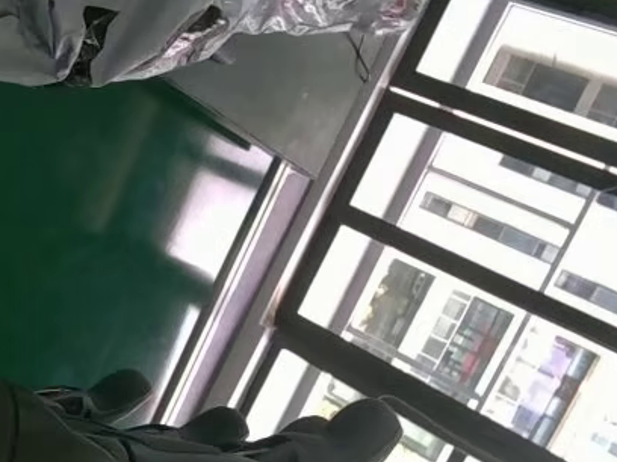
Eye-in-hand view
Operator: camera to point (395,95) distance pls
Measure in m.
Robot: 2.549 m
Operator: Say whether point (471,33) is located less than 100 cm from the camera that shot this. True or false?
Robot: false
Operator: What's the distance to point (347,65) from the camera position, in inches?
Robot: 27.9 in
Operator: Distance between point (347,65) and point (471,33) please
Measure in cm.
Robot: 199.9 cm
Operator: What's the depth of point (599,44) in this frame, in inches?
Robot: 95.3 in
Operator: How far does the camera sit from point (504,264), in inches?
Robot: 94.2 in
